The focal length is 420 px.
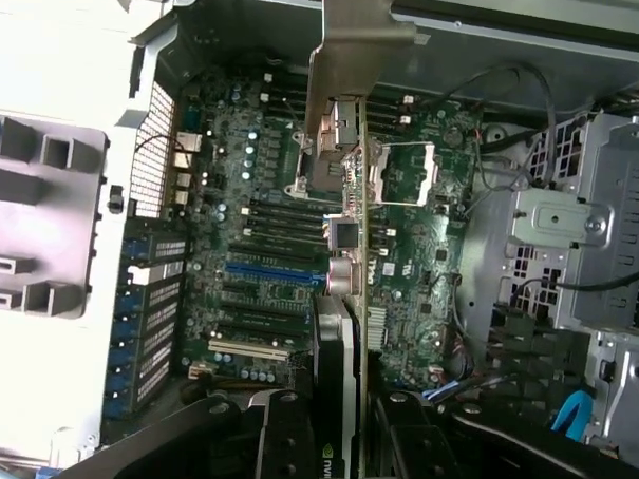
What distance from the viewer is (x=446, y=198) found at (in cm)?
42.9

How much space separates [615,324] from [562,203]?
0.387 ft

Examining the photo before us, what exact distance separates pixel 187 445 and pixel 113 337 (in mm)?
250

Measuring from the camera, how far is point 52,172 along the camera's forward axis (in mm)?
439

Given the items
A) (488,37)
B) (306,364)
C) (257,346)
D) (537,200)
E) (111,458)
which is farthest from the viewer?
(257,346)

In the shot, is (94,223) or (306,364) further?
(94,223)

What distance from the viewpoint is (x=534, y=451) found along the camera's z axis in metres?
0.084

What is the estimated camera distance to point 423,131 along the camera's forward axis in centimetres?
43.9

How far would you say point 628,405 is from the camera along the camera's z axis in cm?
34.4

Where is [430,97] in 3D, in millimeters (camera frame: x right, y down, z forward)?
(115, -147, 433)

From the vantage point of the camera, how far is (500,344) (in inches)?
15.21

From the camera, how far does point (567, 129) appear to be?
1.301ft

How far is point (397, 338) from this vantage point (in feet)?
1.444

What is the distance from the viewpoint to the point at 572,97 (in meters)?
0.394

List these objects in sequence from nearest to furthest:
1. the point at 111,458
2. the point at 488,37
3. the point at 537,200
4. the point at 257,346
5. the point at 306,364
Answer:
the point at 111,458 < the point at 306,364 < the point at 488,37 < the point at 537,200 < the point at 257,346

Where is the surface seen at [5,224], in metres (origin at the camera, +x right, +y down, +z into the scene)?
(-0.338, -0.016, 0.437)

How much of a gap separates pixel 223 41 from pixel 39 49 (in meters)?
0.225

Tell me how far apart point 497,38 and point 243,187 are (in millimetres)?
262

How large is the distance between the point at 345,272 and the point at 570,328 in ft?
1.041

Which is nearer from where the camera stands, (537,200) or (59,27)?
(537,200)

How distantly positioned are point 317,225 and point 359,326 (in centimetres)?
30.7

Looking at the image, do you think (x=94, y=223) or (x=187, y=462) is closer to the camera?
(x=187, y=462)

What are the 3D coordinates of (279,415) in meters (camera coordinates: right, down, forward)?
(-0.009, 0.042, 0.097)
